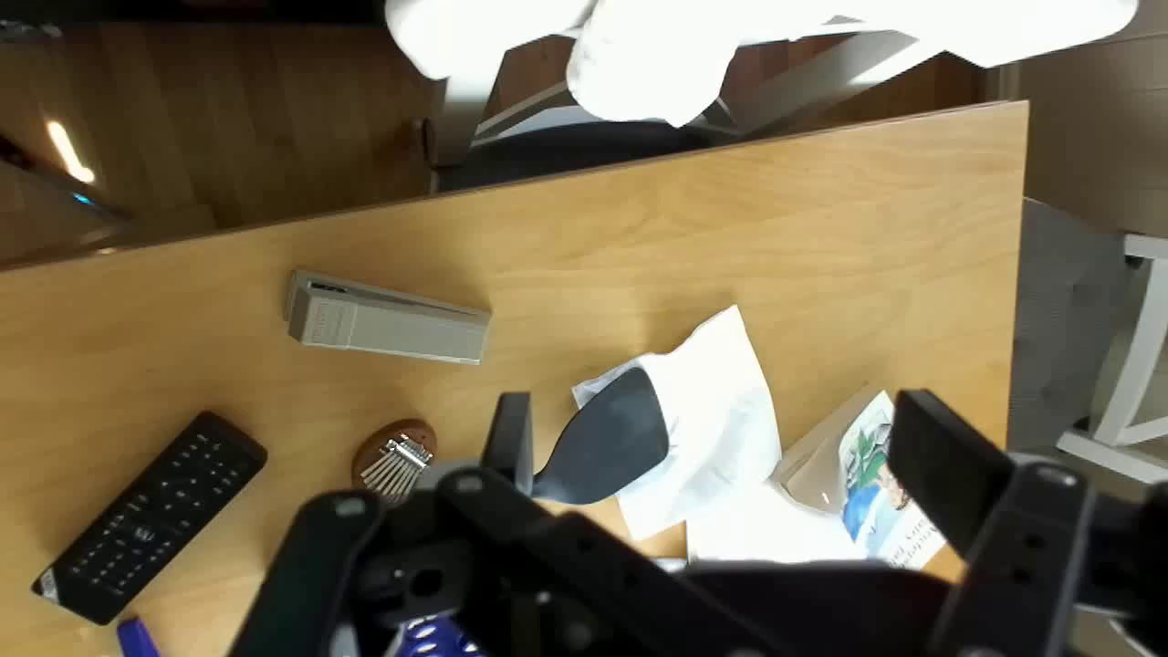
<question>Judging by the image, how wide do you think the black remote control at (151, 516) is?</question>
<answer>Around 56 millimetres.</answer>
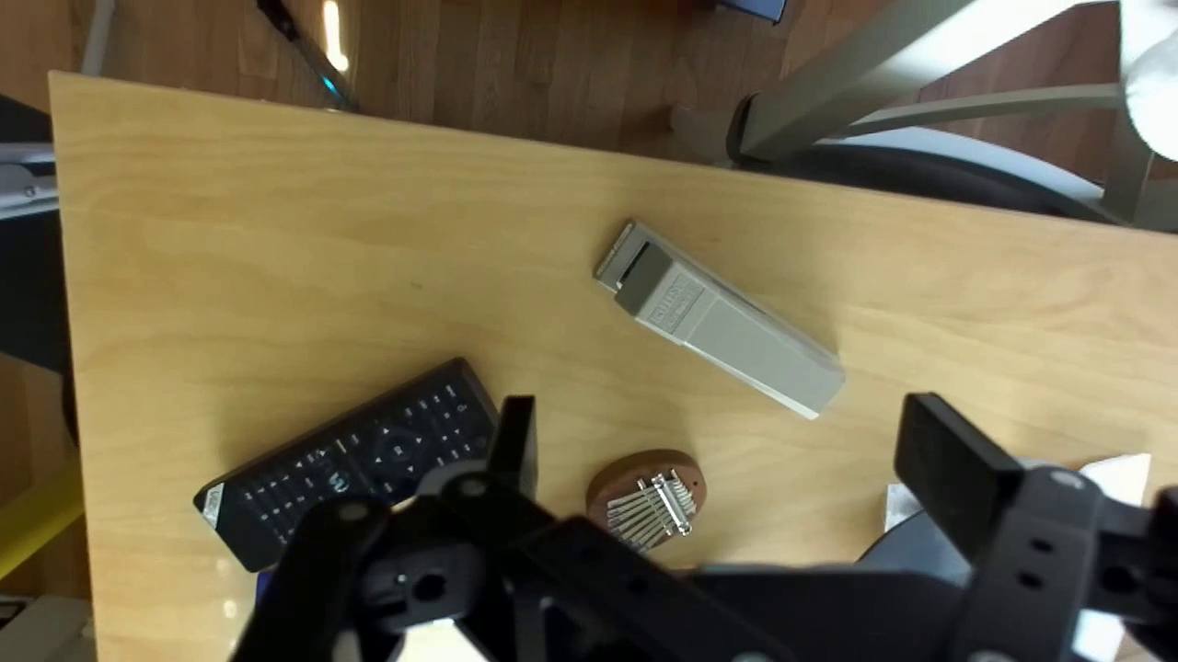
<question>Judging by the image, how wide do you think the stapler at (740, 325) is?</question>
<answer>Around 35 millimetres.</answer>
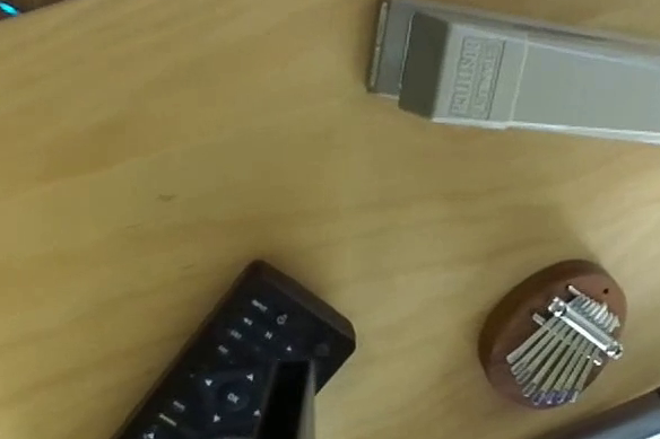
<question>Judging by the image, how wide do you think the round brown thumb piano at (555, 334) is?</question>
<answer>Around 69 millimetres.</answer>
